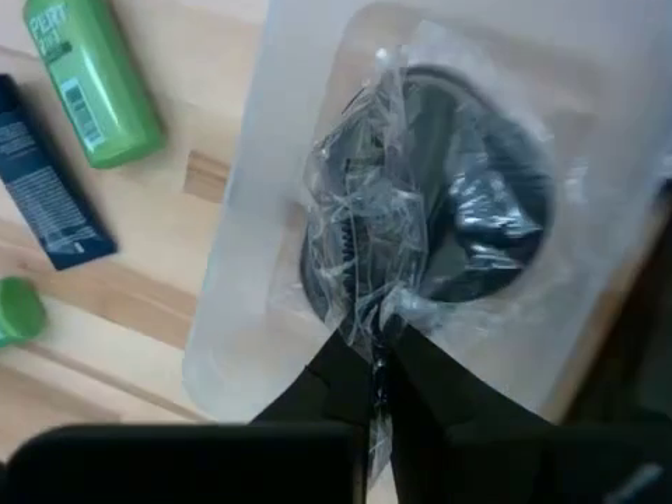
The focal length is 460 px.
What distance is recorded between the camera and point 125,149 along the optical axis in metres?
0.212

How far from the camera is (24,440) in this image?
308 millimetres

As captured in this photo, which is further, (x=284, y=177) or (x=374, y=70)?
(x=284, y=177)

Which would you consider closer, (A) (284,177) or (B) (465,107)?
(B) (465,107)

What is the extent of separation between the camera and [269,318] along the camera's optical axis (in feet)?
0.799

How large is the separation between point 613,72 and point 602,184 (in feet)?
0.146

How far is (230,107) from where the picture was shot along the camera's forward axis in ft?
0.723

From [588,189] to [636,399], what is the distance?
0.283 feet

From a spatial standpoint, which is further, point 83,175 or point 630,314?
point 83,175

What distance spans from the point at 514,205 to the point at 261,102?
0.415 ft

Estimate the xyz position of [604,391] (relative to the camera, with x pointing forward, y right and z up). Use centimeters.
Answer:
(19.3, 11.4, -5.9)

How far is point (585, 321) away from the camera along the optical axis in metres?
0.208

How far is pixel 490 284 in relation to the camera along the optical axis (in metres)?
0.157

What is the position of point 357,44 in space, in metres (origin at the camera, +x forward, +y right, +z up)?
(0.201, 0.009, 0.091)

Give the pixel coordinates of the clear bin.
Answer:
[301,84]

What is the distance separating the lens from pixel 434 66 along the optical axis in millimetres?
197

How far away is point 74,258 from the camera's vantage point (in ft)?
0.842

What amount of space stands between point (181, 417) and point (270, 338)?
8.4 centimetres
